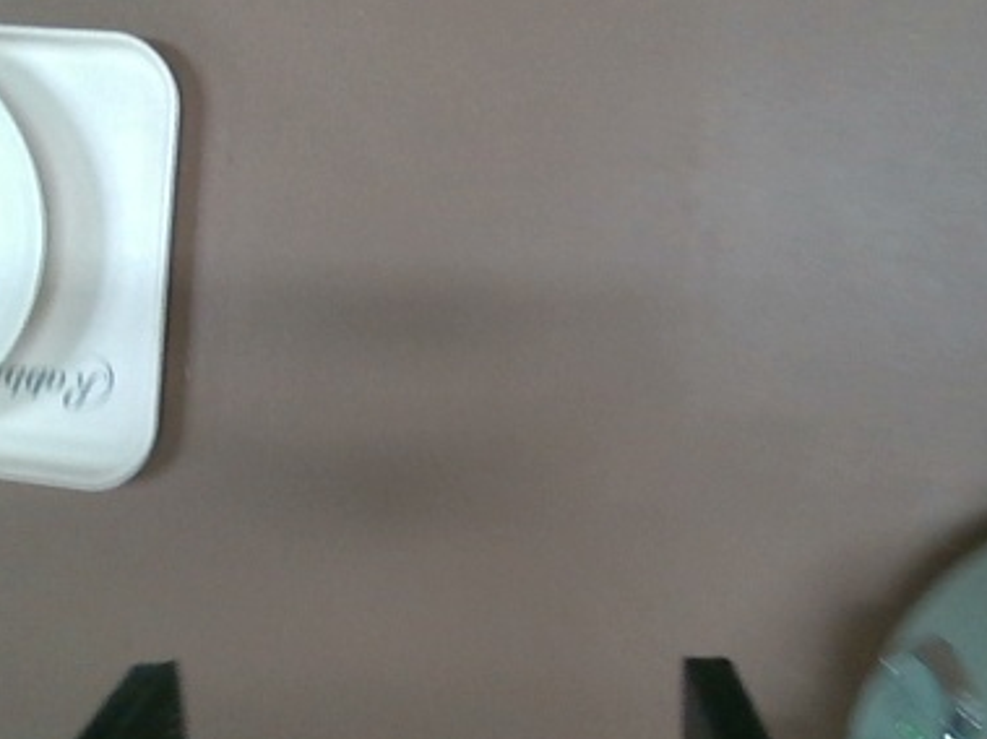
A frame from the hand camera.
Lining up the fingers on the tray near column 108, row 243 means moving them eighteen centimetres to the left and six centimetres up.
